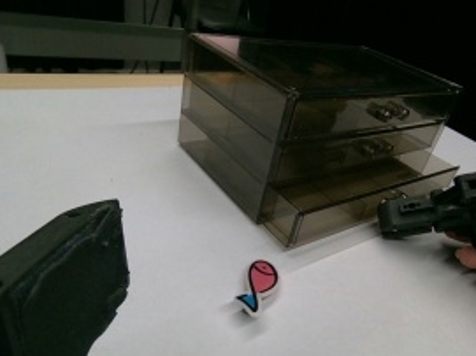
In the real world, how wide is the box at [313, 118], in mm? 271 millimeters.
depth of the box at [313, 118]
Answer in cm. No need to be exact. 26 centimeters.
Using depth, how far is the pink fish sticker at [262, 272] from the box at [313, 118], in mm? 110 millimeters.
